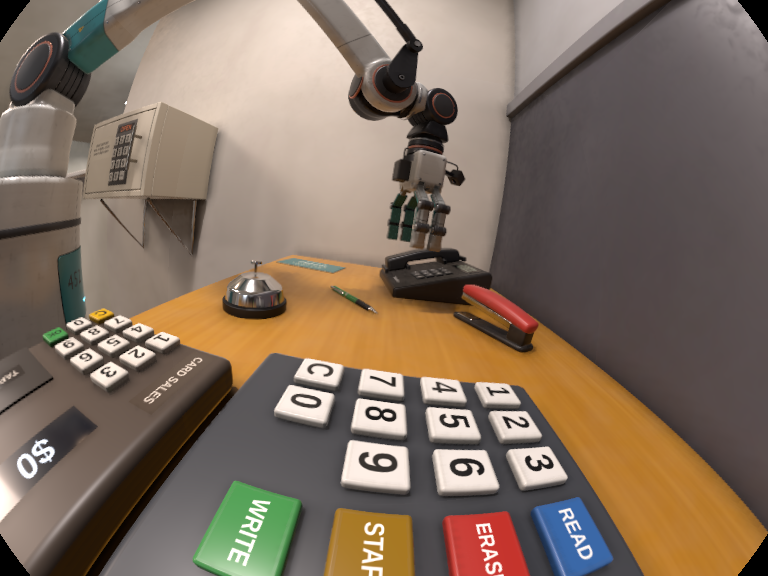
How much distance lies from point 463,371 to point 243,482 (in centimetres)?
23.1

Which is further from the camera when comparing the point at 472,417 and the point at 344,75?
the point at 344,75

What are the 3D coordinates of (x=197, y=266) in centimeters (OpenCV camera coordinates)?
(-68.3, -7.9, 84.5)

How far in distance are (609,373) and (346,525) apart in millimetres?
388

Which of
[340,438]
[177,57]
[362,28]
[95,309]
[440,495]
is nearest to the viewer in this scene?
[440,495]

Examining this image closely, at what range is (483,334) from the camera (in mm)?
381

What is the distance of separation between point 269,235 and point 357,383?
77.0 centimetres

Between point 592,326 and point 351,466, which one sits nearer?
point 351,466

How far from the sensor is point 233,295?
30.1 cm

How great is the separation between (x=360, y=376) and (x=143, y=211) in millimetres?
1185

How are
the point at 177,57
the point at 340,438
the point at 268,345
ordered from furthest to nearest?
the point at 177,57 → the point at 268,345 → the point at 340,438

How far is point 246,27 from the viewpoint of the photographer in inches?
24.53

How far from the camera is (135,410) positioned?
0.091 meters

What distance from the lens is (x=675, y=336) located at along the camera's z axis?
177 millimetres

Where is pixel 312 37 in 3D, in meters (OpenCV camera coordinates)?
(-0.248, -0.869, 0.649)

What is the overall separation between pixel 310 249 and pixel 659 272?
836 millimetres

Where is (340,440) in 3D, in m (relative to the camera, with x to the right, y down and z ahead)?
(-0.021, 0.073, 0.117)

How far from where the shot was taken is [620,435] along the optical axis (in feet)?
0.512

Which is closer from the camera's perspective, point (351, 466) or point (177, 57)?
point (351, 466)

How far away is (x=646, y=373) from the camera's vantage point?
0.210 metres

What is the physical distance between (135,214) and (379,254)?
1064 millimetres

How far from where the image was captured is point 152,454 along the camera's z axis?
8.0cm

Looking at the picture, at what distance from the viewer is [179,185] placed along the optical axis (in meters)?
0.623
